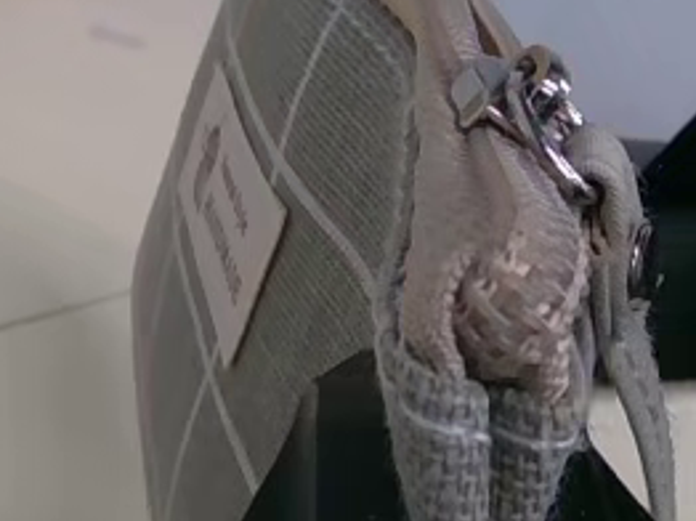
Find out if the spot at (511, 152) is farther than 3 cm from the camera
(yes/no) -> Yes
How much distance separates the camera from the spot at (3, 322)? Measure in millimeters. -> Somewhere near 304 mm.
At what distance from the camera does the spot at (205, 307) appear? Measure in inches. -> Maybe 6.1 in.
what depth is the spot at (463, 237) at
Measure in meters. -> The depth is 0.067 m.
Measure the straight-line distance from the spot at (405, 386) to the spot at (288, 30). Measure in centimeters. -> Straight line: 9.9 cm.
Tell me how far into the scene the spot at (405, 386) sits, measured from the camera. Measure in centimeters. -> About 6.3 cm from the camera.
